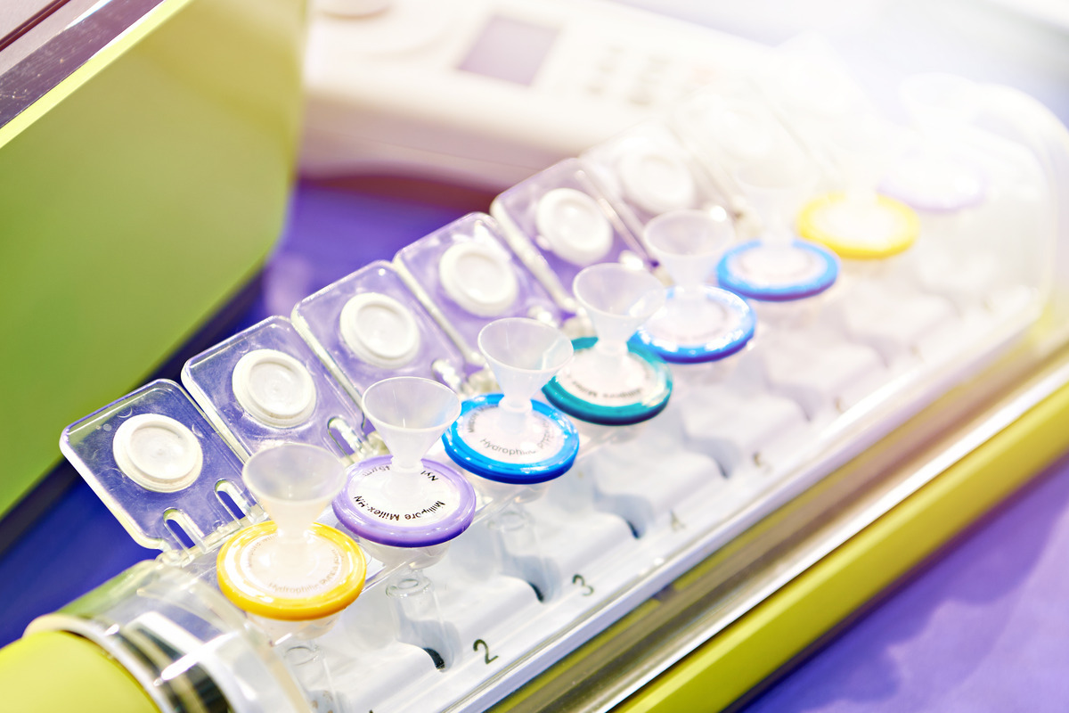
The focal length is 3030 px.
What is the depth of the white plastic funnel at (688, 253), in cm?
71.5
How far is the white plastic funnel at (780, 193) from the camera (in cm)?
73.9
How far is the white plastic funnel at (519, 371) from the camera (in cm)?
66.0
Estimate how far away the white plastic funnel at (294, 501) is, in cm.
61.6
